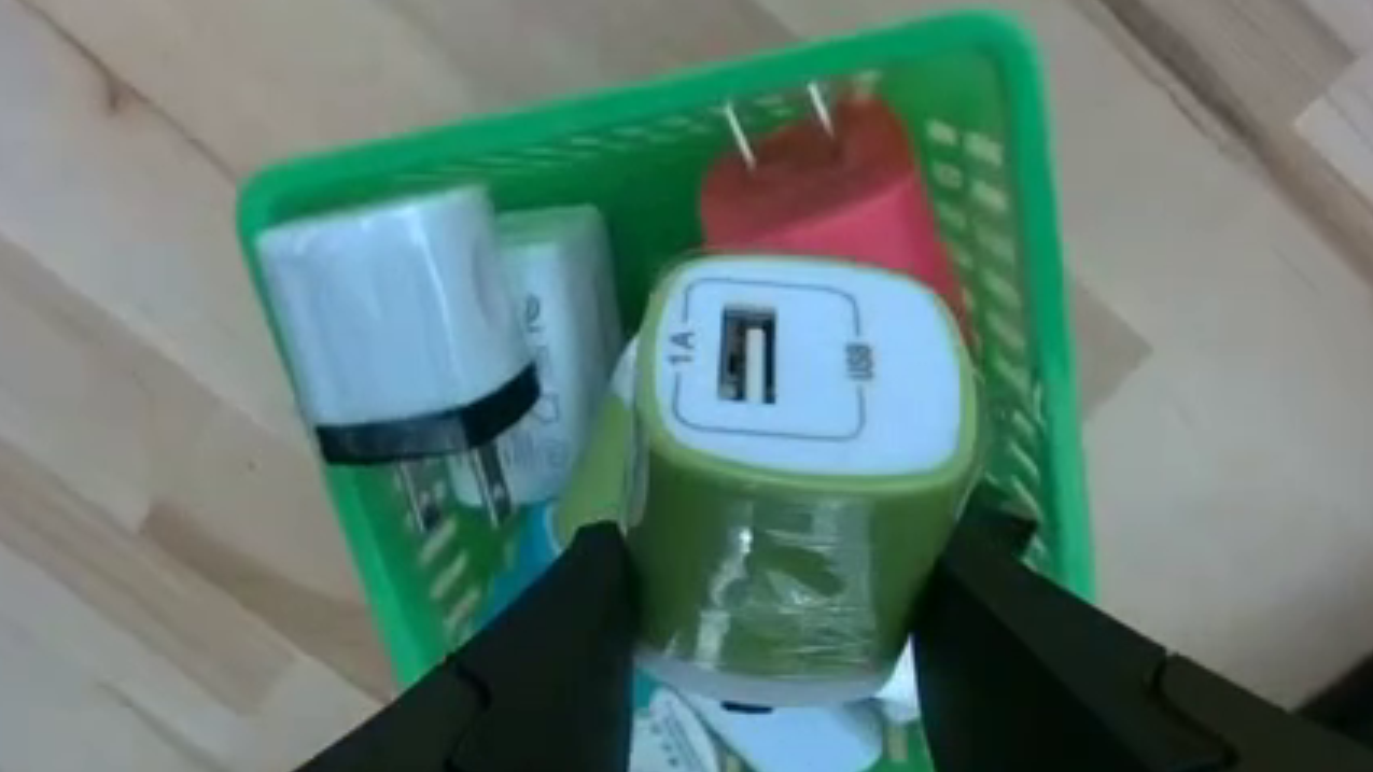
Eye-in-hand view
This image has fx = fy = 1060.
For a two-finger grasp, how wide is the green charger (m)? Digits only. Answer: 0.028
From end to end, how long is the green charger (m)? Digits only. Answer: 0.044
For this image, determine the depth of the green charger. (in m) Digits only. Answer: 0.083
